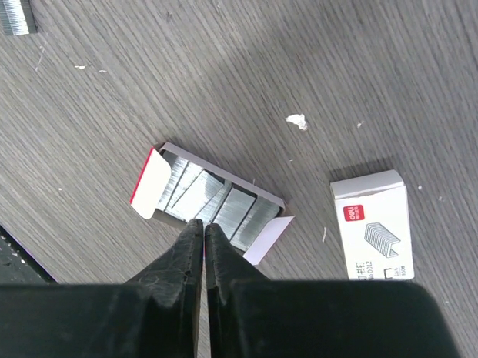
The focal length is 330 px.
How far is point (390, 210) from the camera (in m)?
0.15
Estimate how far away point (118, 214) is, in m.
0.20
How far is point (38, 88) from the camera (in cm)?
16.5
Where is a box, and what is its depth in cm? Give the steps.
Position in the image: (370, 196)
Endpoints: (341, 236), (408, 223)
Apparent size = sqrt((408 - 341)**2 + (236 - 223)**2) = 68 px
Real size ~ 3.0 cm
Distance = focal length * real size / apparent size = 330 * 3.0 / 68 = 14.6 cm
